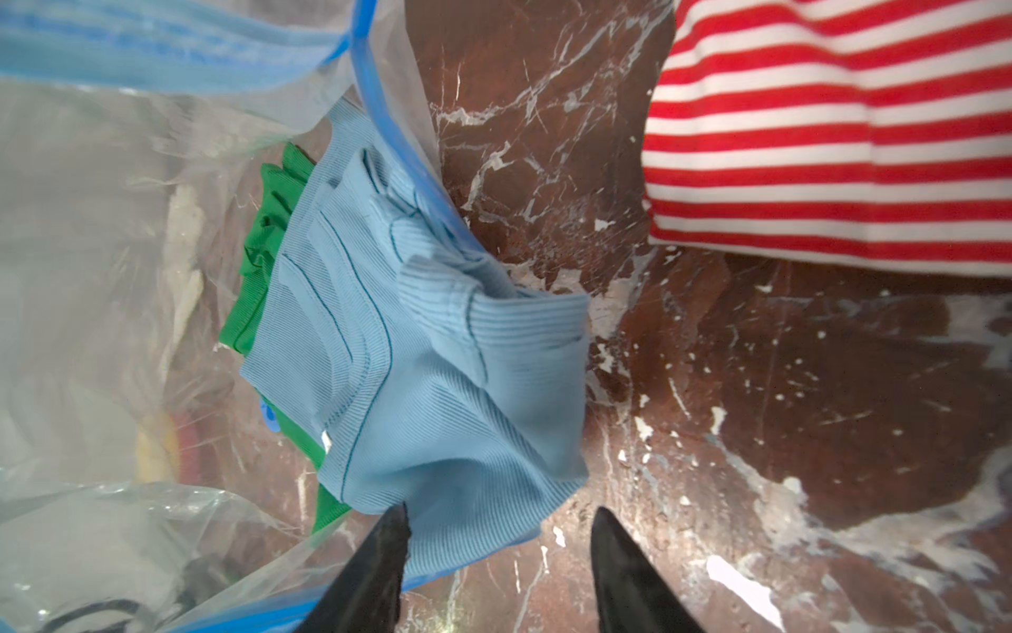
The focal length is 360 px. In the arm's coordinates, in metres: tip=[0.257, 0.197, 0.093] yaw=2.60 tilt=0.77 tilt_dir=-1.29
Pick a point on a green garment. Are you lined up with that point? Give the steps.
Green garment: at (286, 179)
Spot straight below the gripper: (603, 442)
Offset right in the image ≈ -0.263 m
Offset up in the image ≈ 0.166 m
Image right, in the arm's axes = (cos(yaw), sin(yaw)) = (cos(2.60), sin(2.60)) = (-0.857, 0.516)
Image up, in the arm's axes = (-sin(yaw), cos(yaw)) = (-0.516, -0.857)
Move = offset right · image right + offset up · image up = -0.263 · (-0.857, 0.516) + 0.166 · (-0.516, -0.857) = (0.140, -0.278) m
Goal = tip + move = (0.257, 0.197) + (0.140, -0.278) = (0.397, -0.081) m
Length of the move = √(0.140² + (-0.278)²) = 0.311 m
Lined up (within 0.02 m)? 0.311 ≥ 0.02, so no
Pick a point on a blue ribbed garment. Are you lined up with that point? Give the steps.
Blue ribbed garment: at (356, 341)
Spot straight below the gripper: (603, 442)
Offset right in the image ≈ -0.144 m
Offset up in the image ≈ 0.040 m
Image right, in the arm's axes = (cos(yaw), sin(yaw)) = (cos(2.60), sin(2.60)) = (-0.857, 0.516)
Image up, in the arm's axes = (-sin(yaw), cos(yaw)) = (-0.516, -0.857)
Move = offset right · image right + offset up · image up = -0.144 · (-0.857, 0.516) + 0.040 · (-0.516, -0.857) = (0.103, -0.109) m
Goal = tip + move = (0.257, 0.197) + (0.103, -0.109) = (0.360, 0.088) m
Length of the move = √(0.103² + (-0.109)²) = 0.150 m
Lined up (within 0.02 m)? 0.150 ≥ 0.02, so no
